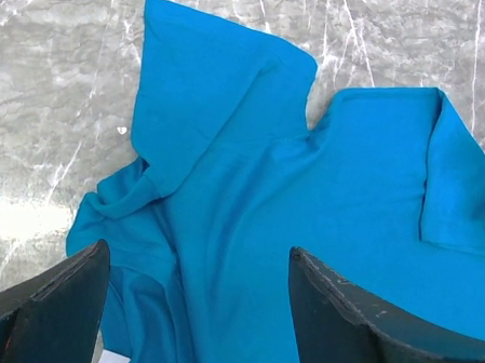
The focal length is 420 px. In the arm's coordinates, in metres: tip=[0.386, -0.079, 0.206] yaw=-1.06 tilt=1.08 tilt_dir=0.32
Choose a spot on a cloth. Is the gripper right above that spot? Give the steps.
Cloth: pixel (387, 190)
Going straight down, the gripper lands at: (129, 264)
Offset right in the image ≈ 0.251 m
Offset up in the image ≈ 0.077 m
Image right, in the arm's axes = (cos(yaw), sin(yaw)) = (cos(-1.06), sin(-1.06)) = (0.489, -0.872)
Image up, in the arm's axes = (-sin(yaw), cos(yaw)) = (0.872, 0.489)
Move = offset right × image right + offset up × image up = 0.251 × (0.489, -0.872) + 0.077 × (0.872, 0.489) = (0.190, -0.181) m
New position = tip + move = (0.386, -0.079) + (0.190, -0.181) = (0.576, -0.260) m
Distance to move = √(0.190² + (-0.181)²) = 0.262 m
Lined up (within 0.02 m)? 0.262 ≥ 0.02, so no
